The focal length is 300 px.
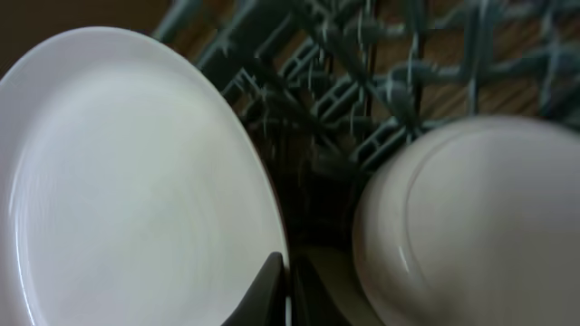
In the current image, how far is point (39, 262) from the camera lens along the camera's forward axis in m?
0.174

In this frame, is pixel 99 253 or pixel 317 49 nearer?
pixel 99 253

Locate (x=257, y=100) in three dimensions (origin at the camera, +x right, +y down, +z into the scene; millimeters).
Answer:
(-25, -52, 246)

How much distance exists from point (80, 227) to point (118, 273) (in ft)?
0.122

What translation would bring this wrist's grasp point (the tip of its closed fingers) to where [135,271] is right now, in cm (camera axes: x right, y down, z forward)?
(-8.0, 2.3, 5.9)

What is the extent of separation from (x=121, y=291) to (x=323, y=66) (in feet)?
0.644

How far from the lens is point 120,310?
0.514 ft

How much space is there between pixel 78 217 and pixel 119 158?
0.158 ft

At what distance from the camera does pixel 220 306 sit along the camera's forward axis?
0.438 feet

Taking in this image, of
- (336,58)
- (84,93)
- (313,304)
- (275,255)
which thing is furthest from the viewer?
(336,58)

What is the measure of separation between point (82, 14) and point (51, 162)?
6.67 inches

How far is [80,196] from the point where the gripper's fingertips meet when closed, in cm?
14.0

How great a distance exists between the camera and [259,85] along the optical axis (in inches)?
9.60

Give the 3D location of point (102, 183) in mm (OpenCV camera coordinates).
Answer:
(-102, 12, 161)

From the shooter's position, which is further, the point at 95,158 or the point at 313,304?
the point at 95,158

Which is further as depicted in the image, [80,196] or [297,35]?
[297,35]

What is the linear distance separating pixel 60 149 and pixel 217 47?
0.125 metres

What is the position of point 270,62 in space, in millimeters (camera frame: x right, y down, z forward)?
(-14, -82, 243)

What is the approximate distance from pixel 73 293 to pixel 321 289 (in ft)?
0.554

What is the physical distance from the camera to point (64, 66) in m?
0.147

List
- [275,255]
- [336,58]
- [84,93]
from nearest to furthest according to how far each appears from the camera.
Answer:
[275,255] < [84,93] < [336,58]

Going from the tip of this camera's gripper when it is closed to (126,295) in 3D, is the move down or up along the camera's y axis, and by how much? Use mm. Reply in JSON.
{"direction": "down", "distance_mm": 37}

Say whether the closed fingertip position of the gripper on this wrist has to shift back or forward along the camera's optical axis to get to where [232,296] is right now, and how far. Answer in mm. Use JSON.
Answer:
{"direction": "forward", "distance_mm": 35}

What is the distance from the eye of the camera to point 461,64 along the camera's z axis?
0.611ft

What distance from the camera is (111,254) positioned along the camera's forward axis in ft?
0.525

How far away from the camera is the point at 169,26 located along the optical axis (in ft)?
0.702

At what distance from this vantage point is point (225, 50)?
0.228 m
